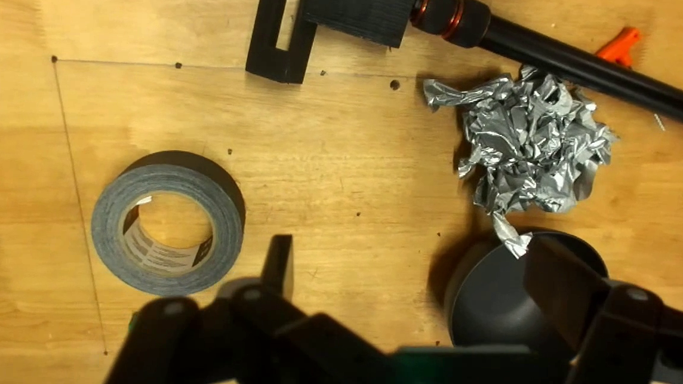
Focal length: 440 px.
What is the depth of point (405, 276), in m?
0.485
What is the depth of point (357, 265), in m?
0.473
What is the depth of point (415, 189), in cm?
45.1
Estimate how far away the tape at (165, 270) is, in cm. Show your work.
True span ≈ 13.4 cm
Edges: (119, 277), (225, 171)
Apparent span = √((225 - 119)² + (277 - 171)²) = 150 px
Depth = focal length · true span / apparent span = 440 · 13.4 / 150 = 39.3 cm
